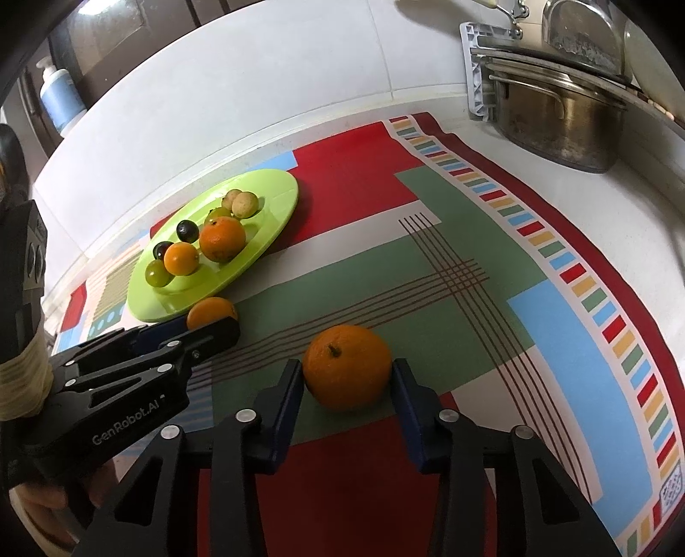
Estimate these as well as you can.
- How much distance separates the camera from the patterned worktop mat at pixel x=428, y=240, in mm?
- That's 176 mm.
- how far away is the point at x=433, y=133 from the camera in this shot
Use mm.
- Its depth is about 286 mm.
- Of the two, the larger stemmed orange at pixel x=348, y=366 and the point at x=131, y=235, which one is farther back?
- Probably the point at x=131, y=235.
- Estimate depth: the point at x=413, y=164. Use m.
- Depth: 0.247 m.
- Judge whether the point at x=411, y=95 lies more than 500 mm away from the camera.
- no
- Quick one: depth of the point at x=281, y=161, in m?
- Maybe 0.301 m.
